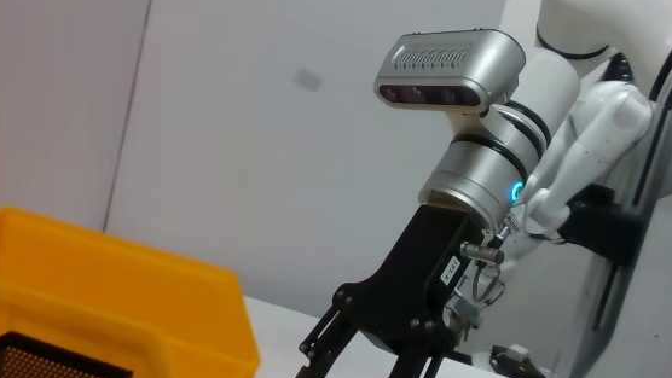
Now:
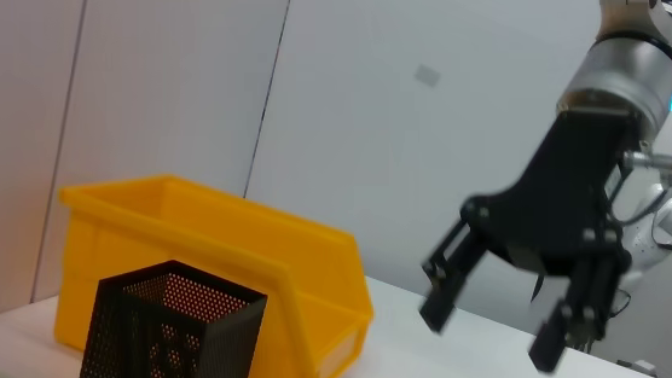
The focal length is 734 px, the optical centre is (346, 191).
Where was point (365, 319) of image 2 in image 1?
[251, 367]
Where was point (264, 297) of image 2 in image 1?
[128, 374]
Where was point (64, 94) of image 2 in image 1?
out of view
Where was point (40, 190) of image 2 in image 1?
out of view
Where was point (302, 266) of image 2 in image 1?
[177, 310]
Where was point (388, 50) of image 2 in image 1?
[266, 51]
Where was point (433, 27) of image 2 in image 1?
[313, 27]
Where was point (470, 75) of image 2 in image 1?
[354, 79]
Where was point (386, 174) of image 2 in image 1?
[267, 185]
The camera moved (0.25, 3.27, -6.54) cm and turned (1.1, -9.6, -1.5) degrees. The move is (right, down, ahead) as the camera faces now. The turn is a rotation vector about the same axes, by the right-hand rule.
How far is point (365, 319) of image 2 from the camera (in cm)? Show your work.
In image 1: (251, 367)
Lens distortion: small
Corrected for the turn = (251, 367) rotated by (-1.1, 9.6, 1.5) degrees = (370, 380)
Parallax in y = 380 - 319 = 61 px
Pixels from centre = 380 - 191 = 189 px
Depth = (focal length · move down - pixels from centre · move ahead) / parallax = (734 · 3.27 - 189 · (-6.54)) / 61 = (2400.18 - (-1236.06)) / 61 = 3636.24 / 61 = 59.6 cm
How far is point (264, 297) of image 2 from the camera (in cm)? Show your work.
In image 1: (128, 374)
Lens distortion: small
Corrected for the turn = (128, 374) rotated by (-1.1, 9.6, 1.5) degrees = (251, 378)
Parallax in y = 378 - 297 = 81 px
Pixels from centre = 378 - 191 = 187 px
Depth = (focal length · move down - pixels from centre · move ahead) / parallax = (734 · 3.27 - 187 · (-6.54)) / 81 = (2400.18 - (-1222.98)) / 81 = 3623.16 / 81 = 44.7 cm
